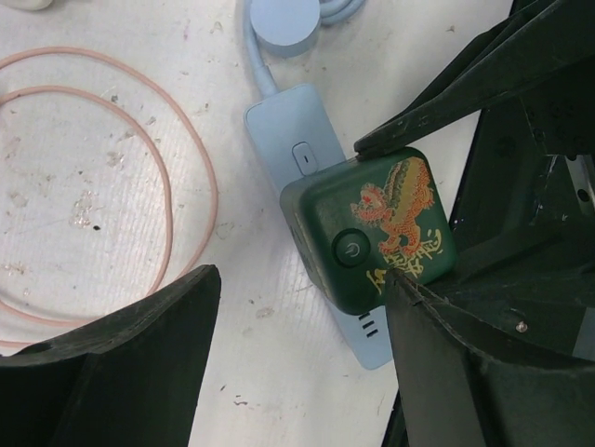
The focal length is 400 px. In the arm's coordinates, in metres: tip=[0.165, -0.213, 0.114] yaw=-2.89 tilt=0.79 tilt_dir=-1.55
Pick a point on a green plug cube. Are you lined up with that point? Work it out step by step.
Green plug cube: at (364, 216)
Spot straight below the gripper: (270, 235)
Error right in the picture ~ 0.025 m
Error up in the picture ~ 0.021 m
Picture right, in the arm's axes = (cos(yaw), sin(yaw)) = (cos(-2.89), sin(-2.89)) = (-0.969, -0.249)
Picture up, in the arm's axes = (-sin(yaw), cos(yaw)) = (0.249, -0.969)
Move = error right * picture right + error up * picture up = 0.025 * (-0.969, -0.249) + 0.021 * (0.249, -0.969) = (-0.019, -0.027) m
Target = tip + move = (0.165, -0.213) + (-0.019, -0.027) = (0.146, -0.240) m
Distance to move = sqrt((-0.019)**2 + (-0.027)**2) = 0.033 m
Lined up (within 0.02 m)? 0.033 >= 0.02, so no
